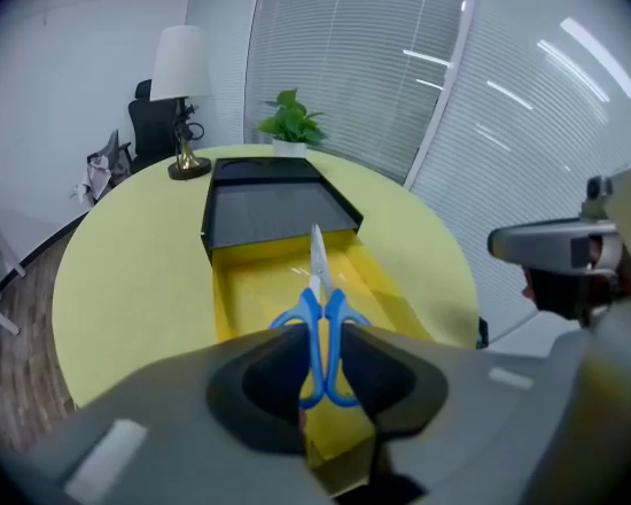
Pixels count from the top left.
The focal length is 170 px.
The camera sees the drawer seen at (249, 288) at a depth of two hundred eleven millimetres.
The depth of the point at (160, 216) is two hundred seventy-eight millimetres.
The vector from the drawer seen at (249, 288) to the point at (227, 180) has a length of one hundred eighty-seven millimetres.
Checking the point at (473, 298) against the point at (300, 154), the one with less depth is the point at (473, 298).
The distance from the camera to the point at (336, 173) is five hundred sixty-three millimetres.
